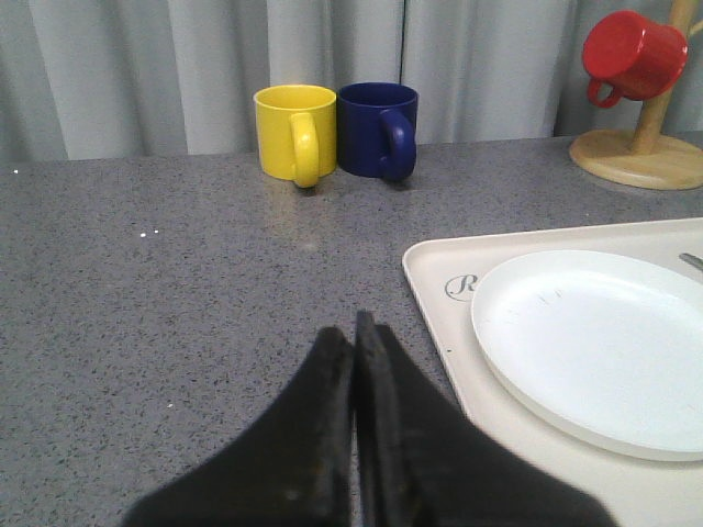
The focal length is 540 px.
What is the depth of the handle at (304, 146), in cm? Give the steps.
Actual span ≈ 7.3 cm
Edges: (303, 113), (307, 186)
Apparent span = √((307 - 303)² + (186 - 113)²) = 73 px
Depth = focal length · actual span / apparent span = 540 · 7.3 / 73 = 54.0 cm
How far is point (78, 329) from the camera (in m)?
0.379
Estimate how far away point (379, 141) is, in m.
0.564
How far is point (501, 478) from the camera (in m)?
0.064
